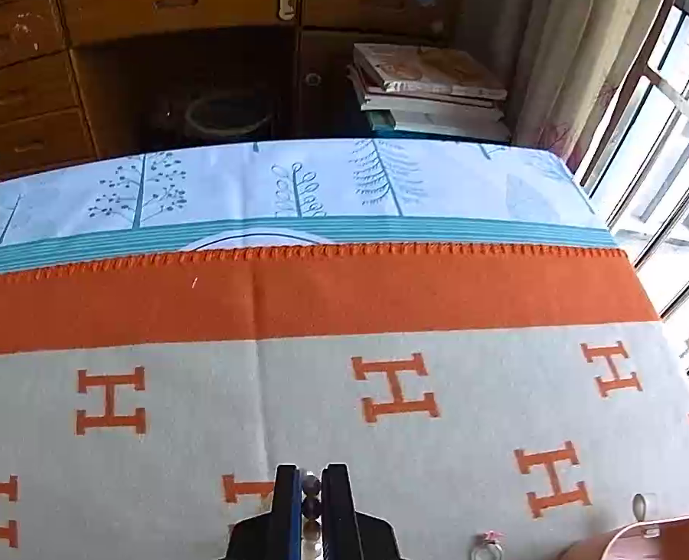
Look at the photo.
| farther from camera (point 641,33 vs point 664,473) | Point 641,33 |
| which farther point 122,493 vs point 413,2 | Point 413,2 |
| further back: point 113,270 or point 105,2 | Point 105,2 |
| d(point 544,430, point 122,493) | 26.0 centimetres |
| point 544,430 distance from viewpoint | 27.4 centimetres |
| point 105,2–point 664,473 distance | 112.8 centimetres |
